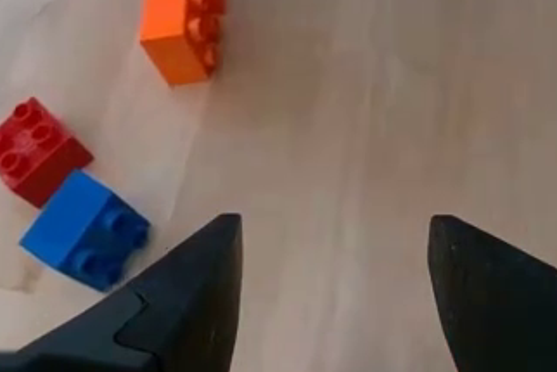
Considering only horizontal position, should the small blue block at 89,230 be moved right or left to be centred in the frame?
Answer: right
For moving the small blue block at 89,230 to the red block at 33,153, state the direction in the image: up or down.
Answer: up
Is the 8.2 centimetres finger gap too small to fit the small blue block at 89,230?
Answer: No.
